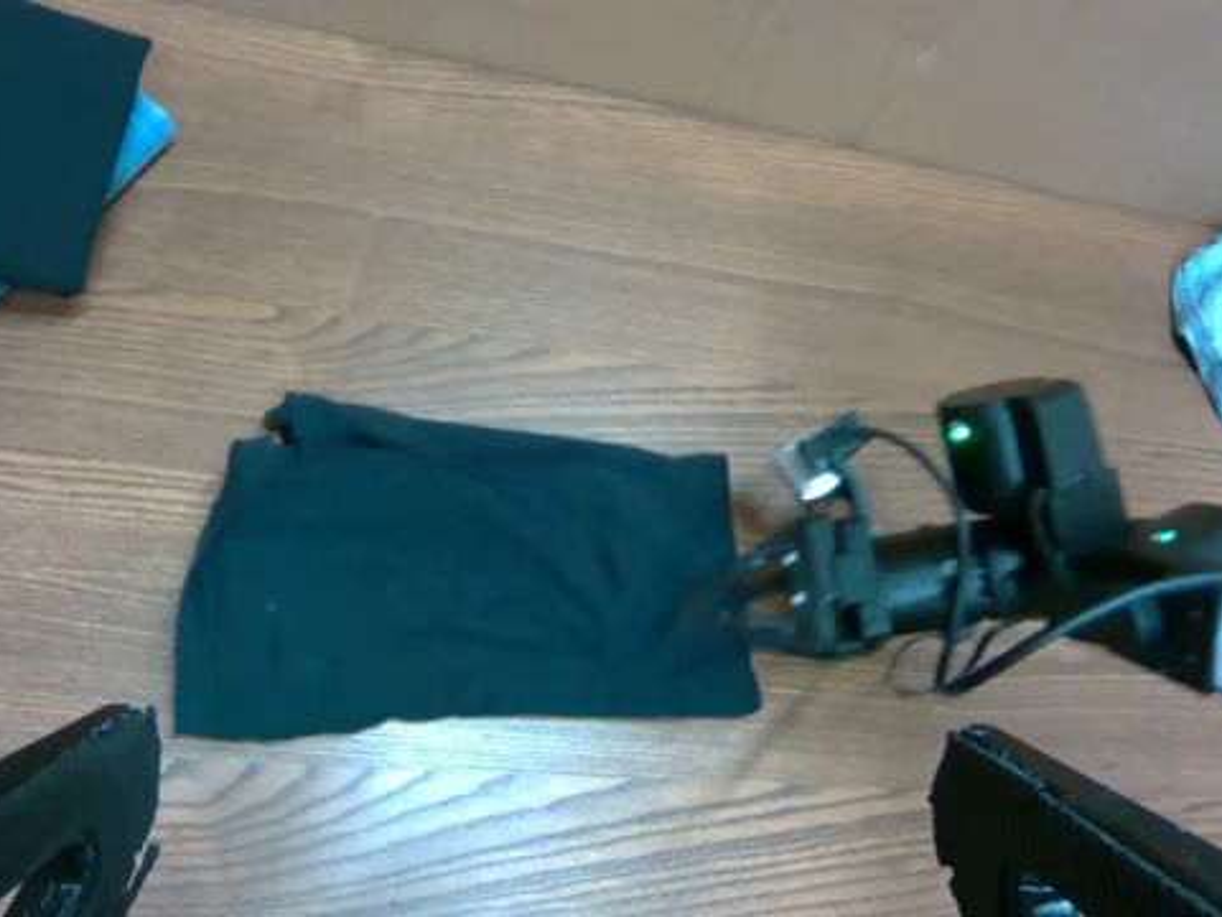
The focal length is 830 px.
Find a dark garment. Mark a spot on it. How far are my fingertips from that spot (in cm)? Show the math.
Where the fingertips would meet: at (544, 754), depth ≈ 9.5 cm
Dark garment: at (451, 571), depth ≈ 49.7 cm
Ahead = object depth - fingertip depth = 49.7 - 9.5 = 40.2 cm
Right of the fingertips ≈ -6.0 cm
Down from the fingertips ≈ 3.3 cm
Total distance = √(ahead² + right² + down²) = √(40.2² + (-6.0)² + 3.3²) = 40.8 cm
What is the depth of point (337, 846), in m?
0.440
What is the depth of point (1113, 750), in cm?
57.8
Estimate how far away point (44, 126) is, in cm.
47.4
